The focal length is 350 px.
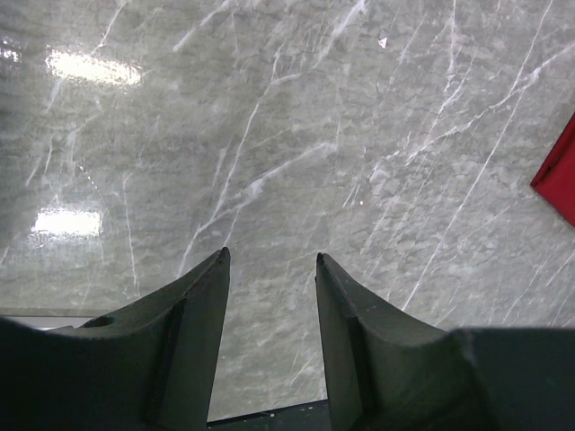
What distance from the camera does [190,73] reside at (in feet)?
0.92

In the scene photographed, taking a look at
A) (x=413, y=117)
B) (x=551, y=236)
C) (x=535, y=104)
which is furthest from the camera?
(x=551, y=236)

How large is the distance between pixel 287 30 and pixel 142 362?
30.4cm

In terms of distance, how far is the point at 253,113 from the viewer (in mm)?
308

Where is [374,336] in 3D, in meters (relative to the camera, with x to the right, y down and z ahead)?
(0.016, 0.022, 0.065)

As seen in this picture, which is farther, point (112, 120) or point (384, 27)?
point (384, 27)

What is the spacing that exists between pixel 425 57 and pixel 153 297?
373mm

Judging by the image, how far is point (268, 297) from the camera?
366mm

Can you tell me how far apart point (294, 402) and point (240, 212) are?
9.93 inches

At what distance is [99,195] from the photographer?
27.8 centimetres

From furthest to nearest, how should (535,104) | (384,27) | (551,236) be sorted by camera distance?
(551,236), (535,104), (384,27)

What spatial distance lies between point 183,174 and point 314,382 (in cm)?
29.4

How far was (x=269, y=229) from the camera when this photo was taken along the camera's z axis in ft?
1.13

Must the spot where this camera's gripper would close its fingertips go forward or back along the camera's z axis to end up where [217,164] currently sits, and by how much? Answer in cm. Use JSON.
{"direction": "forward", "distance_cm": 15.9}

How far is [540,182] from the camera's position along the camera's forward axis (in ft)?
1.57

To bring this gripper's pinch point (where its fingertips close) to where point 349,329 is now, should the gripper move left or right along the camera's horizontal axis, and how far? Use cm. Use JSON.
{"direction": "right", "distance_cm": 2.0}

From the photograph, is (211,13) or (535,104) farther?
(535,104)

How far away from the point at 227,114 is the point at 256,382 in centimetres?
28.7

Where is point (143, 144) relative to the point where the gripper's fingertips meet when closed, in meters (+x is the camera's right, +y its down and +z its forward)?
(-0.109, -0.077, 0.131)

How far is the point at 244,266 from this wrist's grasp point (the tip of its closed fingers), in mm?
202

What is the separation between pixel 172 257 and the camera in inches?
12.39

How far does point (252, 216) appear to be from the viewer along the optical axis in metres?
0.34

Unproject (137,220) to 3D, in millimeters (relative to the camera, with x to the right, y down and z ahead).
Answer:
(-125, 2, 294)

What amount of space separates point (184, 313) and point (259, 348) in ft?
1.04

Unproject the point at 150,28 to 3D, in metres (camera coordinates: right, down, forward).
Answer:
(-0.102, -0.142, 0.261)

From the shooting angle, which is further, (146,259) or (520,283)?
(520,283)

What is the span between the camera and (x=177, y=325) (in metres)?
0.08
